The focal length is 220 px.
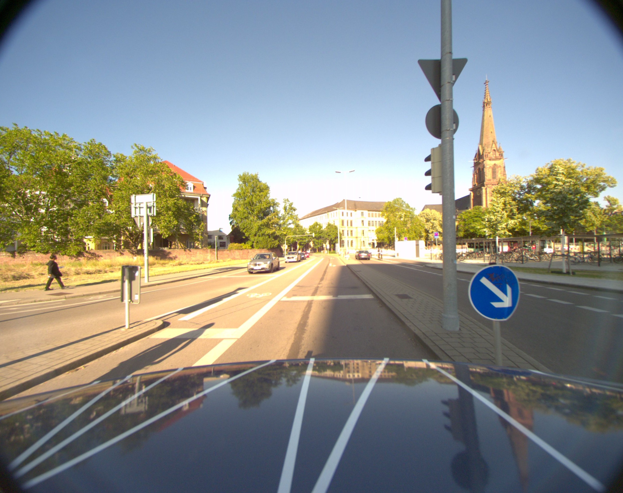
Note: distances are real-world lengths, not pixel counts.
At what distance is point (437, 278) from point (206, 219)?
170 ft

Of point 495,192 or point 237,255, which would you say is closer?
point 237,255

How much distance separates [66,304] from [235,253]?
3609 cm

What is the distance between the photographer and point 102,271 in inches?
659

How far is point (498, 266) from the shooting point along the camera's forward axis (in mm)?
18282

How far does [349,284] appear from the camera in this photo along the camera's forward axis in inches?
408

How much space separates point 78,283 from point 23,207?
1287 inches

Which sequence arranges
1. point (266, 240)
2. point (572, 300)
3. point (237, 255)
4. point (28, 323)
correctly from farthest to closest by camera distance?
point (266, 240)
point (237, 255)
point (572, 300)
point (28, 323)

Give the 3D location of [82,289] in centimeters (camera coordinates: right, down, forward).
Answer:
(-1174, 204, 1114)

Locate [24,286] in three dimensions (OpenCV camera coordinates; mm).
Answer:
(-15058, 1949, 11411)

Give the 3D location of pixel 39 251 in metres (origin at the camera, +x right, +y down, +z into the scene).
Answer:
(-38.02, 0.36, 30.44)

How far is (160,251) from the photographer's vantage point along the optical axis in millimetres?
36766

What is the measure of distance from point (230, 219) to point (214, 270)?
60924 mm

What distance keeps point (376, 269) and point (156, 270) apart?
1900cm

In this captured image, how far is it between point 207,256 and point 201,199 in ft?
58.8

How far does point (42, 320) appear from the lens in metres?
6.23

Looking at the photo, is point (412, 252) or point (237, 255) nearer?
point (412, 252)

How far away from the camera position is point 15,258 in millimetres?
29791

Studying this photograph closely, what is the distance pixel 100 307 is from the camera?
7.67m

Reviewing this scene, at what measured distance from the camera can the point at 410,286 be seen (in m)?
9.10

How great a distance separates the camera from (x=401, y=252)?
37.5 meters

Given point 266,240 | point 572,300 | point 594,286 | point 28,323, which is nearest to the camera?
point 28,323

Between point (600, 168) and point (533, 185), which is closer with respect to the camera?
point (600, 168)
